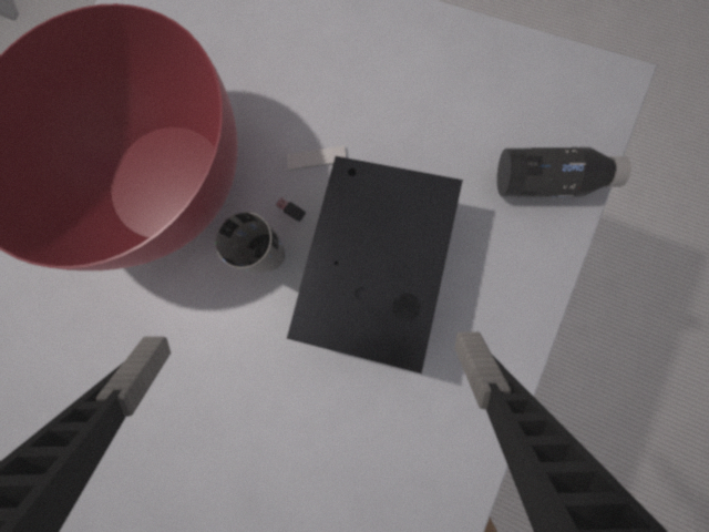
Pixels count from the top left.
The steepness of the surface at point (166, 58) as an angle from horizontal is 69 degrees.
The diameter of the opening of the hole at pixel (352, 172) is 0.9cm.
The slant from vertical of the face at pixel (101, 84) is 26 degrees.
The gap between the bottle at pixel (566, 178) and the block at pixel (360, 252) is 4.9cm.
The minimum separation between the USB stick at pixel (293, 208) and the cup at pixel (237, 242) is 3.1cm.
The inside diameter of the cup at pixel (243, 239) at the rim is 5.1cm.
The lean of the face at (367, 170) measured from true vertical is 90 degrees.
